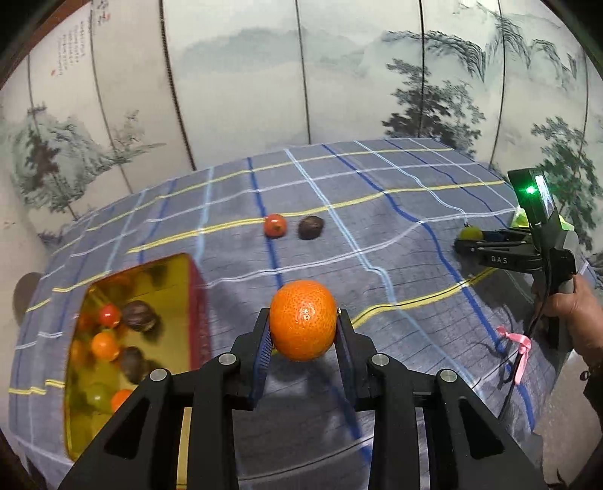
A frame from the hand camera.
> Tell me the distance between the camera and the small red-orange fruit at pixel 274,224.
0.306m
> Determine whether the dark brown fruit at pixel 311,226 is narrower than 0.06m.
Yep
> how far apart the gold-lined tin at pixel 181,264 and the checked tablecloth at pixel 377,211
0.288m
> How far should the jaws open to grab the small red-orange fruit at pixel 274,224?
0.033m
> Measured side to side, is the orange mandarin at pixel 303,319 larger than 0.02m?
Yep
